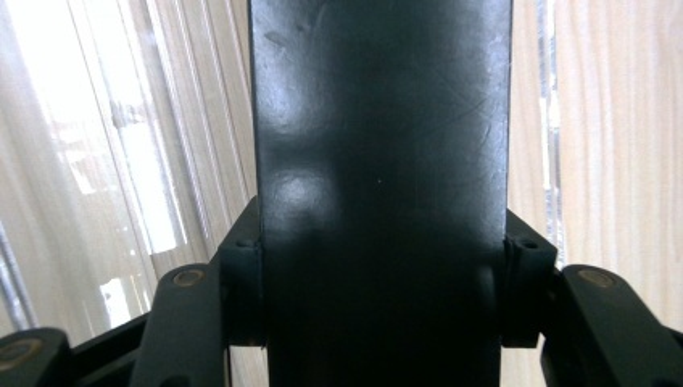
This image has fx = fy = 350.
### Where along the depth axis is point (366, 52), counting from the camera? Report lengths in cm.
Around 6.8 cm.

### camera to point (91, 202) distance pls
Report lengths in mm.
It's 154 mm away.

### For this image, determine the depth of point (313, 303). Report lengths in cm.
Roughly 7.5 cm from the viewpoint.

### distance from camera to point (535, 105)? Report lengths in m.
Depth: 0.190 m.

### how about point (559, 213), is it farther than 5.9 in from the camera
Yes.

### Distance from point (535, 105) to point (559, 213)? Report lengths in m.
Best guess: 0.065 m.

